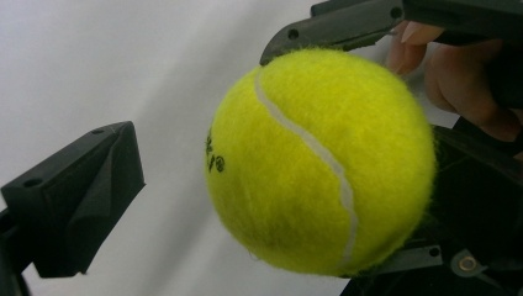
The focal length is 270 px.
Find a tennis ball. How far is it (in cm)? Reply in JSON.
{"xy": [320, 169], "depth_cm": 5.8}
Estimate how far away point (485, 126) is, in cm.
13.1
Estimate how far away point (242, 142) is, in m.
0.066
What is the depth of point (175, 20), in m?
0.145
